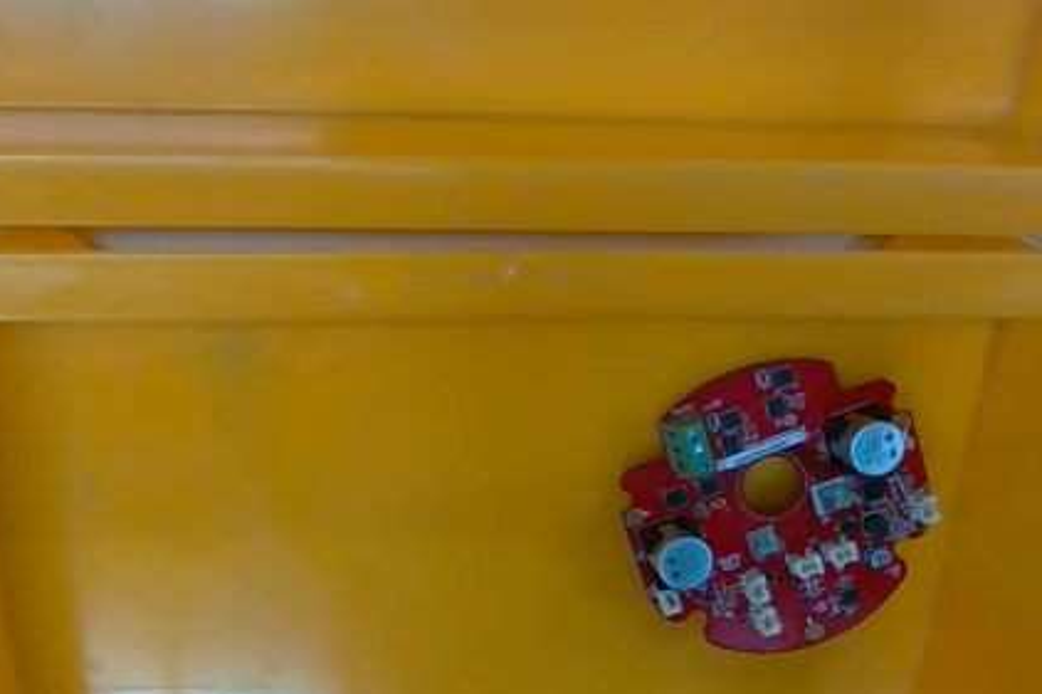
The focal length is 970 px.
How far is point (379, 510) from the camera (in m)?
0.296
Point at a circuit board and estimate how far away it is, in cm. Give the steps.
Position in the image: (779, 502)
Edge pixels: (633, 547), (923, 465)
Size in pixels = √((923 − 633)² + (547 − 465)²) = 301 px
Physical size ≈ 9.1 cm
Distance from the camera = focal length × physical size / size in pixels = 970 × 9.1 / 301 = 29.3 cm
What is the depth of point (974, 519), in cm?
30.1
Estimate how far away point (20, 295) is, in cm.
20.2
